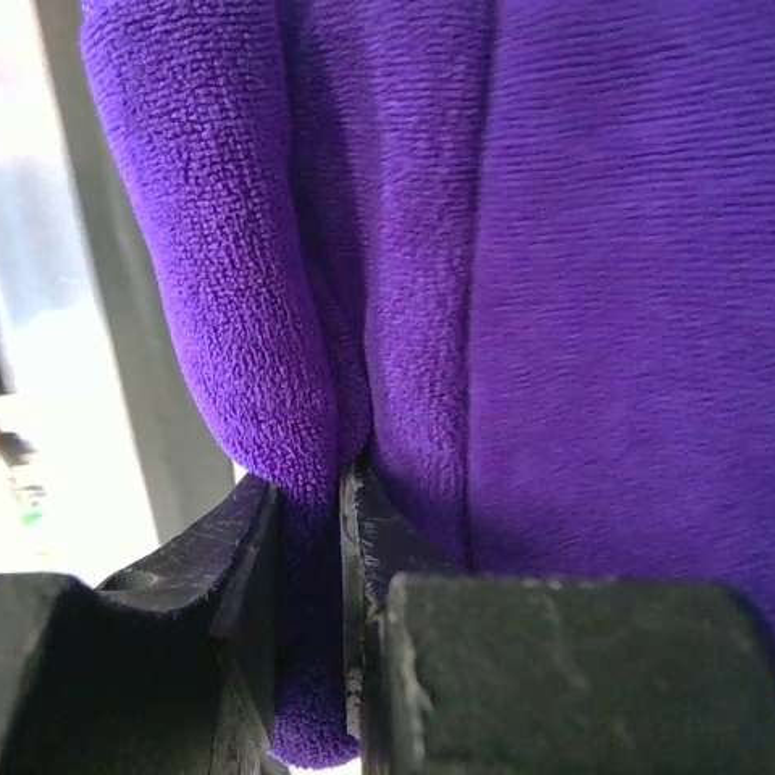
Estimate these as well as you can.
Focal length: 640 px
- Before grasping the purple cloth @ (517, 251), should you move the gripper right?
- Yes
